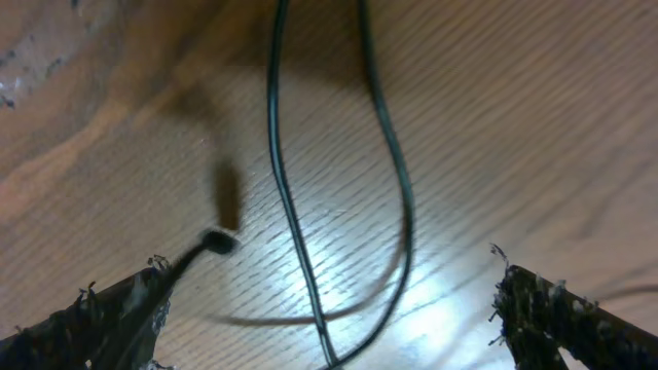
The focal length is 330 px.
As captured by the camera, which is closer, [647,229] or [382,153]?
[382,153]

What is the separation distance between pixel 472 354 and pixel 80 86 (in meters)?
0.25

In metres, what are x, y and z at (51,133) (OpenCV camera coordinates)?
(-0.124, -0.023, 0.149)

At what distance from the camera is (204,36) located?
14.1cm

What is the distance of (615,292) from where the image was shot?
0.19m

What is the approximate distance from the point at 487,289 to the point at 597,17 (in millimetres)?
142

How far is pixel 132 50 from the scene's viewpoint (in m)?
0.14

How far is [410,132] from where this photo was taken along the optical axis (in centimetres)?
15.8

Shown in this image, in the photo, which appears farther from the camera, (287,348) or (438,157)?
(287,348)

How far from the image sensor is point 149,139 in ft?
0.50

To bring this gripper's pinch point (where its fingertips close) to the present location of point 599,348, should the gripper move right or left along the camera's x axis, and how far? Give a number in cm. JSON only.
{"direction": "right", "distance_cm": 5.1}

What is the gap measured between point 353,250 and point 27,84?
0.544 ft

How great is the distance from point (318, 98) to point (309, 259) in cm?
8.2

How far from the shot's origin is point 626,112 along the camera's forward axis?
0.529ft

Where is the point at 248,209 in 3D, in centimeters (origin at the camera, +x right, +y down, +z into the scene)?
(-3.8, 1.3, 16.4)

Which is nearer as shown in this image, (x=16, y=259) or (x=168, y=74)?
(x=168, y=74)

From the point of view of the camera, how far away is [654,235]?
0.598 ft

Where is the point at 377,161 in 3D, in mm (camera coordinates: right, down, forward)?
(25, -10, 161)

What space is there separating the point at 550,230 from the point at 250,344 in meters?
0.18

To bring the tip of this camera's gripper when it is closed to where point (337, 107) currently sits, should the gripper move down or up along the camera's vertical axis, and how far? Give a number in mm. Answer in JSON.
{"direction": "up", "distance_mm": 70}

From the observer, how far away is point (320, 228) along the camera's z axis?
0.556ft

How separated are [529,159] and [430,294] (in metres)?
0.09

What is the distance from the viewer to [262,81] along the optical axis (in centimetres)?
14.8

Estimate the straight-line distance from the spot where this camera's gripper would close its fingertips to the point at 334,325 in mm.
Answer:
102

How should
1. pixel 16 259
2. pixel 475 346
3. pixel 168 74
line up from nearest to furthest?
1. pixel 168 74
2. pixel 16 259
3. pixel 475 346

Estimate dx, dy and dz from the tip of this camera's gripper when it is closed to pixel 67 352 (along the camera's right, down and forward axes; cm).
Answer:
(-4.9, -0.3, -3.2)

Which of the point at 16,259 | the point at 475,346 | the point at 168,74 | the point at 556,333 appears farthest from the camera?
the point at 475,346
